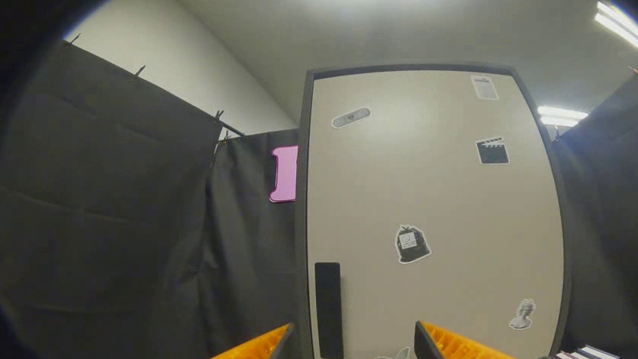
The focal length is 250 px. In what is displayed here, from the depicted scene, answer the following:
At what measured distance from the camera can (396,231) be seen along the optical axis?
0.885 feet

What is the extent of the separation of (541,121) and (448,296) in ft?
1.077

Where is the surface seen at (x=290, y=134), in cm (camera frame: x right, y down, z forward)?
(-16.1, -28.4, 135.8)

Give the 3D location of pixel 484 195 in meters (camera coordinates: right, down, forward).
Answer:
(0.196, 0.015, 0.253)

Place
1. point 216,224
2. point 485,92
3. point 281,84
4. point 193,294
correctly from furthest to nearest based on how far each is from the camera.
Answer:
point 281,84 > point 216,224 > point 193,294 > point 485,92

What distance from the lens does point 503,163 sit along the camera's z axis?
25.9 cm

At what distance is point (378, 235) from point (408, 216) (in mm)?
44

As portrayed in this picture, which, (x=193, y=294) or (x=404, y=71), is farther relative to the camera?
(x=193, y=294)

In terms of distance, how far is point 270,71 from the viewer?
2.067 meters

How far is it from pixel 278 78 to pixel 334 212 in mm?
2244

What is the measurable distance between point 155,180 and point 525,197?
1.111 metres

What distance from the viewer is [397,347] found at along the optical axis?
8.36 inches

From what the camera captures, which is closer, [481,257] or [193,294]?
[481,257]

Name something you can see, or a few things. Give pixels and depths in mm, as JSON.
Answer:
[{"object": "closed cabinet door", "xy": [433, 240], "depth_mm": 253}]

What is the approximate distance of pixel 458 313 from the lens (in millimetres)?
209

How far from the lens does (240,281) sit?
879 mm

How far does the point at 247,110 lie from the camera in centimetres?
190.3

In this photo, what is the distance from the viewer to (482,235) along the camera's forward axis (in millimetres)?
236
